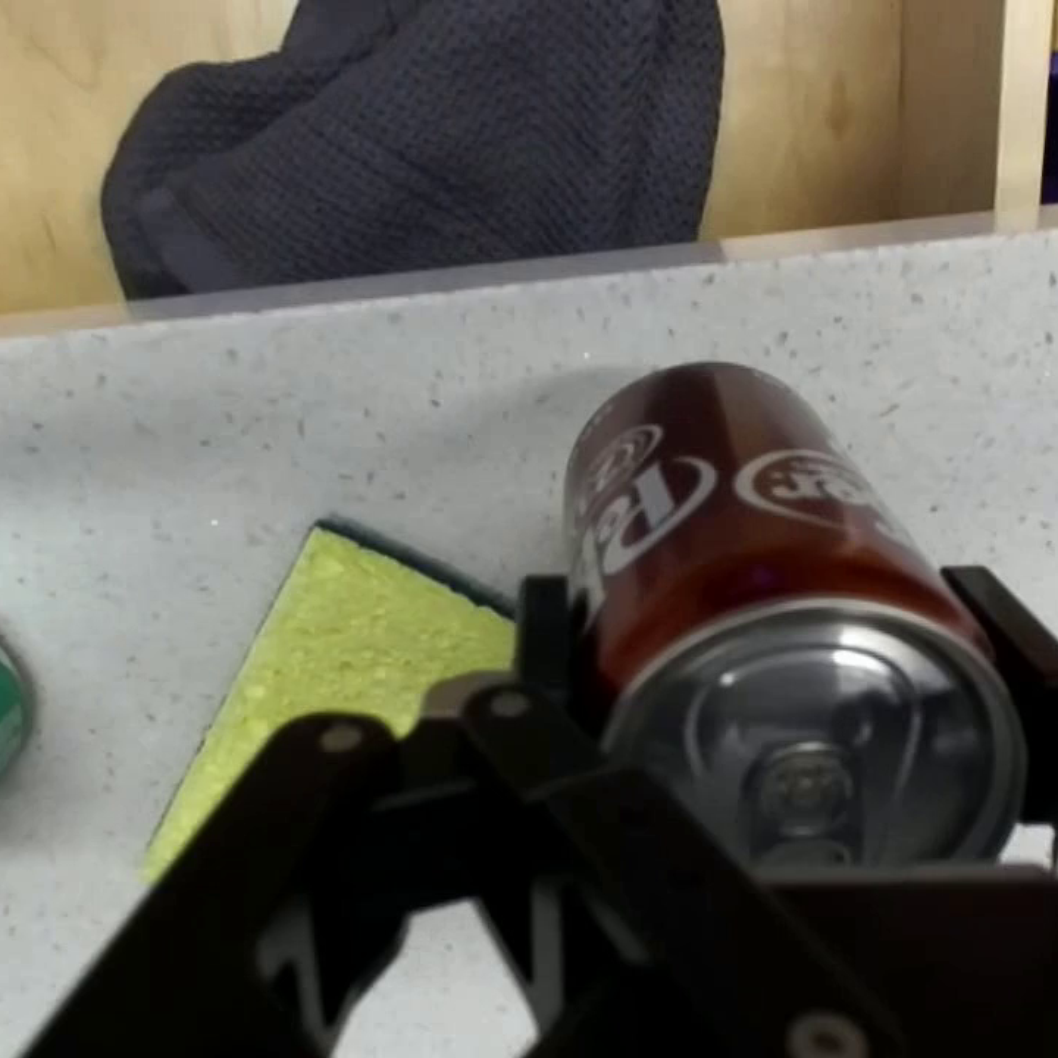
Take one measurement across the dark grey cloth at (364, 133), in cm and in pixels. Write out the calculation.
True size ≈ 20.2 cm
Edge pixels: (114, 160), (719, 97)
Apparent size = √((719 - 114)² + (160 - 97)²) = 608 px
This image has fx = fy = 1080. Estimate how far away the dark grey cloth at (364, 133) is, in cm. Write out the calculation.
Depth = focal length · true size / apparent size = 1080 · 20.2 / 608 = 35.9 cm
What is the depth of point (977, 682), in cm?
13.0
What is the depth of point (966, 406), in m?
0.257
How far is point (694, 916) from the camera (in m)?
0.084
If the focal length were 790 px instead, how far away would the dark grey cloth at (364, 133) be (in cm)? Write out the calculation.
Depth = focal length · true size / apparent size = 790 · 20.2 / 608 = 26.2 cm
